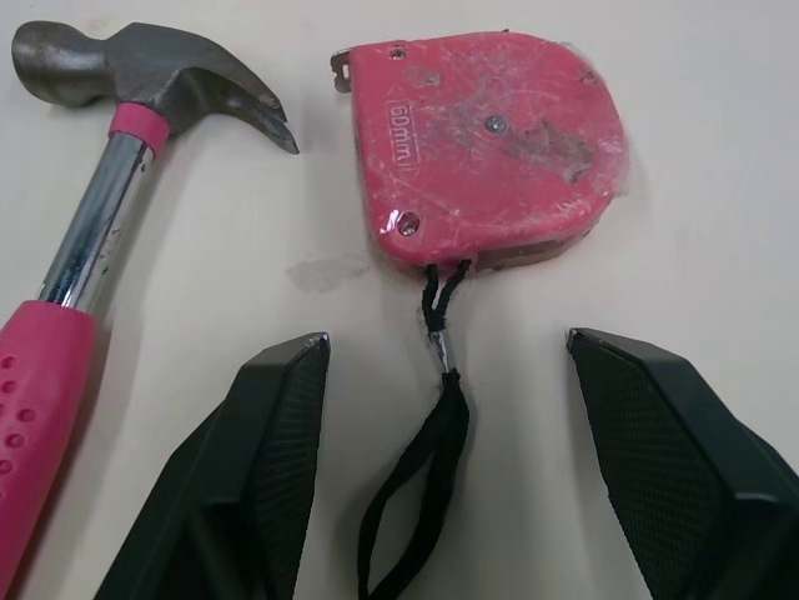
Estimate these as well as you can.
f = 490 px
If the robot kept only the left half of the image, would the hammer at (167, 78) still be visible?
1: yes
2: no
1: yes
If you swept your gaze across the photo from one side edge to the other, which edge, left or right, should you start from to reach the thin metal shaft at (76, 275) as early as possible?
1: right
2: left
2: left
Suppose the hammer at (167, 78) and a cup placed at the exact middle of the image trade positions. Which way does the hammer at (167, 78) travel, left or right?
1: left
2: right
2: right
